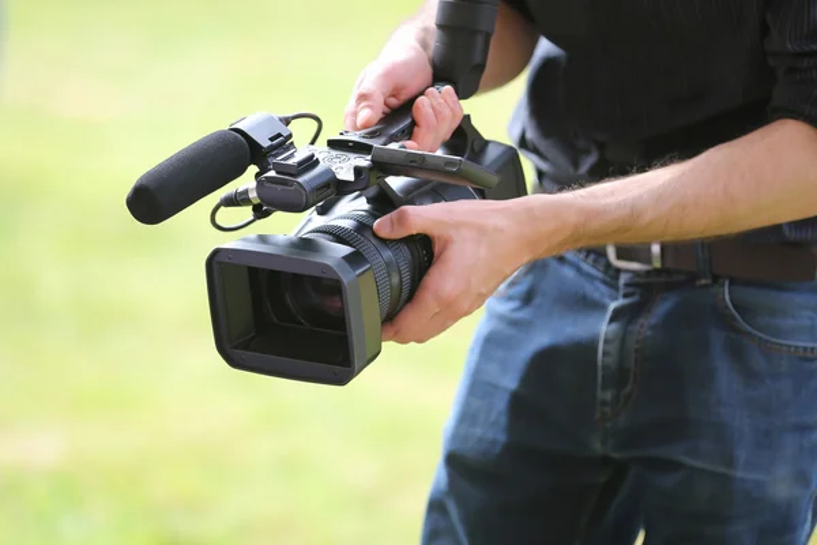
Q: what depth is the camera lens at (380, 256) at
Measure in metres.
A: 1.66
Q: depth of the camera body at (339, 248)
Measure in metres.
A: 1.63
Q: Need the farther of the microphone windscreen and the belt buckle from the camera.
A: belt buckle
Q: camera to the zoom ring at (395, 251) distance pls
Measure in metres.
A: 1.68
Q: Calculate the distance from the zoom ring at (395, 251) to the spot at (644, 297). Measure in metres.
A: 0.34
Q: If you measured straight from the camera body at (339, 248) to the belt buckle at (635, 265) with a ruler, what would you get? Measure in metres.
A: 0.40
